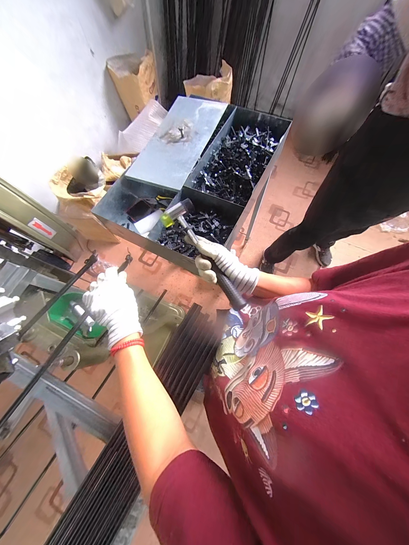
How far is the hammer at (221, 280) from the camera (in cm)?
36.3
